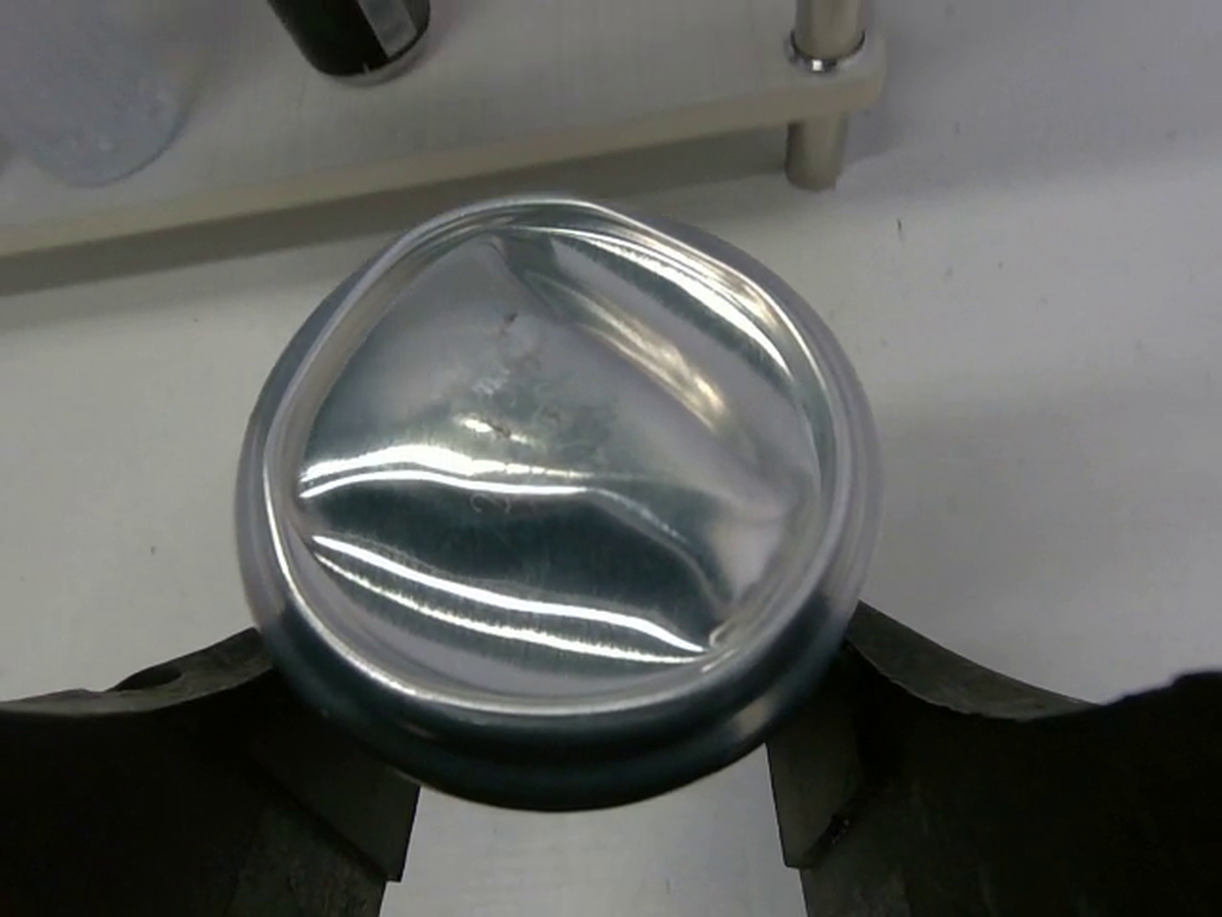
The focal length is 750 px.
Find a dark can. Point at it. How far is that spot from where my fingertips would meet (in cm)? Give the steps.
Where the fingertips would meet: at (599, 548), depth ≈ 14.9 cm
Dark can: at (354, 39), depth ≈ 28.7 cm
Forward = object depth − fingertip depth = 28.7 − 14.9 = 13.8 cm
Right of the fingertips ≈ -10.0 cm
Down from the fingertips ≈ -17.9 cm
Distance = √(forward² + right² + down²) = √(13.8² + (-10.0)² + (-17.9)²) = 24.7 cm
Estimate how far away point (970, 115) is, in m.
0.335
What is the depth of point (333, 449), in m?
0.092
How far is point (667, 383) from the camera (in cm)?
9.8
